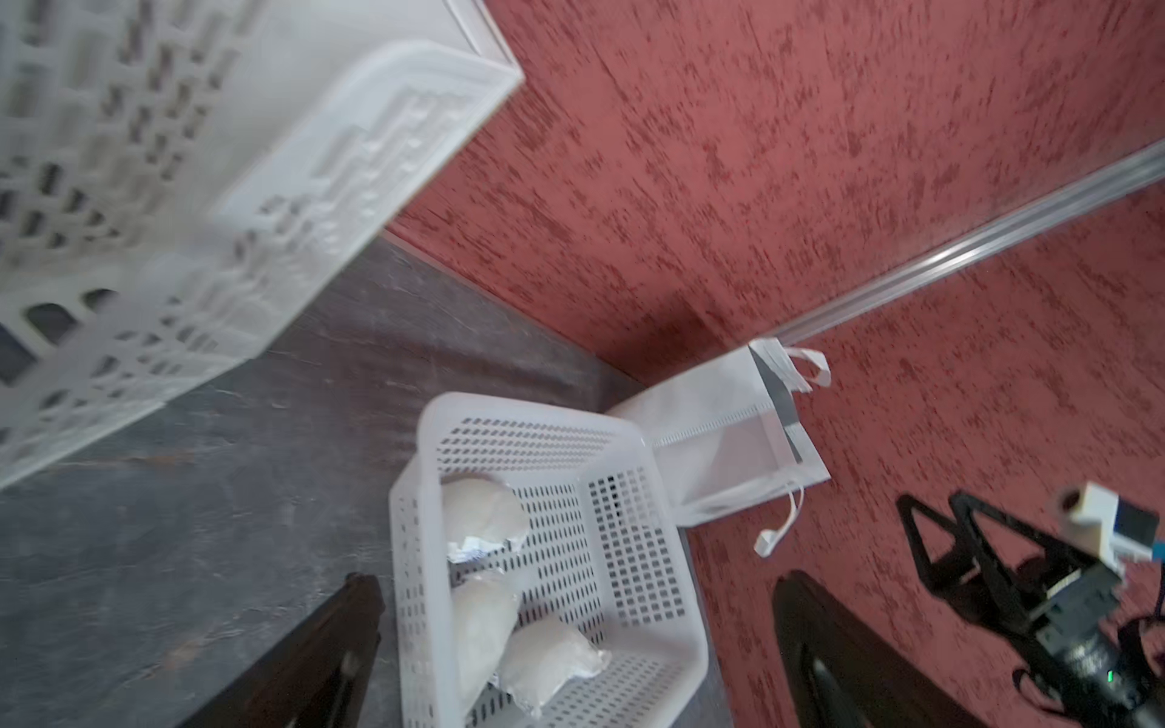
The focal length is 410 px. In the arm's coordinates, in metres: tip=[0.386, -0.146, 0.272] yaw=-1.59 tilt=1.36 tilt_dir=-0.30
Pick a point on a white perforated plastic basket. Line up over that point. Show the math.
White perforated plastic basket: pixel (220, 138)
Where the gripper would land: (182, 694)
Gap right in the image ≈ -0.133 m, ignoring height (the point only appears right of the landing spot because of the viewpoint)
Gap up in the image ≈ 0.193 m
Image right, in the arm's axes = (cos(yaw), sin(yaw)) = (cos(-1.59), sin(-1.59)) = (-0.019, -1.000)
Image up, in the arm's axes = (-sin(yaw), cos(yaw)) = (1.000, -0.019)
Move = gap right · image right + gap up · image up = -0.133 · (-0.019, -1.000) + 0.193 · (1.000, -0.019) = (0.196, 0.129) m
Target = tip + move = (0.386, -0.146) + (0.196, 0.129) = (0.582, -0.017) m
Length of the move = √(0.196² + 0.129²) = 0.235 m
Already lined up (within 0.02 m)? 0.235 ≥ 0.02, so no
